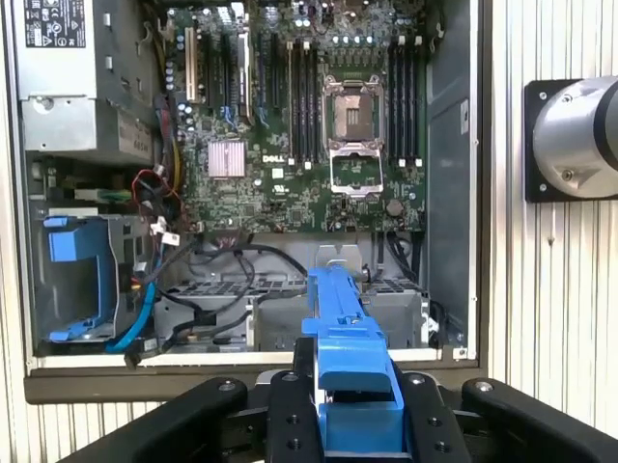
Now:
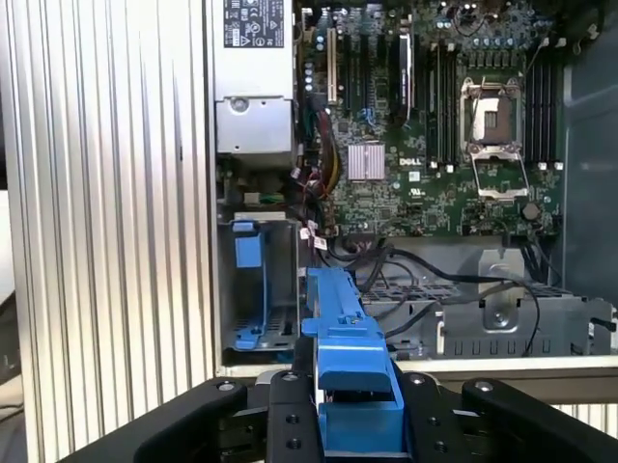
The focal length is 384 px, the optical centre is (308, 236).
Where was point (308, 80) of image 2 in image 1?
[169, 79]
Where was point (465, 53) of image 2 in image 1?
[327, 51]
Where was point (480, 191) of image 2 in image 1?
[334, 188]
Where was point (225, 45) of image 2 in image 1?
[27, 45]
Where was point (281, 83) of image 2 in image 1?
[85, 82]
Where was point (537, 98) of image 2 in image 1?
[399, 96]
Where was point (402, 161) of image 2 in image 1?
[265, 158]
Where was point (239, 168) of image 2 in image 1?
[72, 165]
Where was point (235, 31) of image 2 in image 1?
[36, 31]
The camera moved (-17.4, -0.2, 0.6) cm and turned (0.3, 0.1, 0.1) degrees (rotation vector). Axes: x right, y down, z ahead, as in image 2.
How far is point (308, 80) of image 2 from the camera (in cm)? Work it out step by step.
In image 1: (169, 79)
Lens distortion: small
With the camera's turn undone = (169, 79) rotated by (-0.3, -0.1, -0.1) degrees = (168, 81)
Parallax in x = 168 - 308 = -140 px
Pixels from centre = 168 - 308 = -140 px
Depth = (focal length * move right - pixels from centre * move ahead) / parallax = (384 * (-17.4) - (-140) * 0.6) / (-140) = (-6681.6 - (-84)) / (-140) = -6597.6 / (-140) = 47.1 cm
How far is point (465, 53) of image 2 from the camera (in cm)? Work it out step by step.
In image 1: (327, 51)
Lens distortion: small
With the camera's turn undone = (327, 51) rotated by (-0.3, -0.1, -0.1) degrees = (326, 53)
Parallax in x = 326 - 465 = -139 px
Pixels from centre = 326 - 308 = 18 px
Depth = (focal length * move right - pixels from centre * move ahead) / parallax = (384 * (-17.4) - 18 * 0.6) / (-139) = (-6681.6 - 10.8) / (-139) = -6692.4 / (-139) = 48.1 cm
